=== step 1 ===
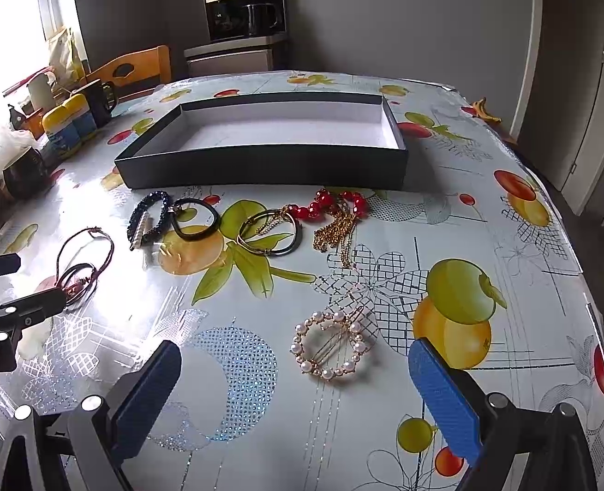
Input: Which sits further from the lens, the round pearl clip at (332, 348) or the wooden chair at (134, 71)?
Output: The wooden chair.
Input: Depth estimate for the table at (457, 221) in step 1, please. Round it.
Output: About 22 cm.
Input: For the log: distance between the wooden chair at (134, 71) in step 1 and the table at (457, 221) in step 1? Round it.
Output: About 100 cm.
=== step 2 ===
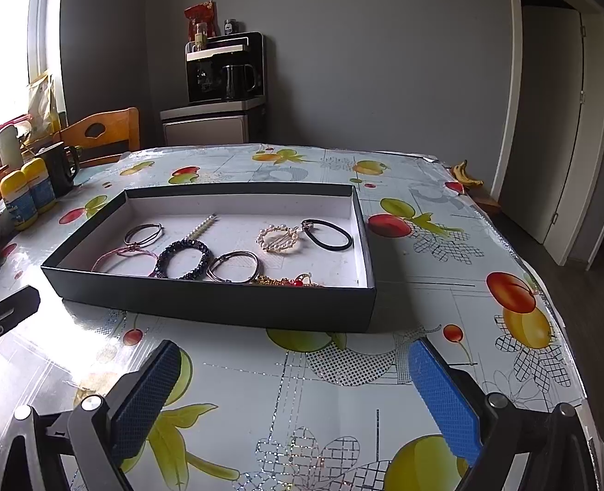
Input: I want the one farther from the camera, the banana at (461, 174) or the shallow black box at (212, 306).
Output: The banana.
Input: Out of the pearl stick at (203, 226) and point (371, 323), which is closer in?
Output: Point (371, 323).
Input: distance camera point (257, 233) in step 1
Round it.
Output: About 22 cm.
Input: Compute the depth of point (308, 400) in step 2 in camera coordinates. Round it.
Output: About 15 cm.
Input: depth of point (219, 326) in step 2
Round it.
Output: About 19 cm.
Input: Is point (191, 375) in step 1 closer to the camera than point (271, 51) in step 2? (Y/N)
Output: Y.
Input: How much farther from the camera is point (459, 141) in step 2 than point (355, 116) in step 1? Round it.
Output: 91 cm.
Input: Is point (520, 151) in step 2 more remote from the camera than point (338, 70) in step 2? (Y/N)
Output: Y.
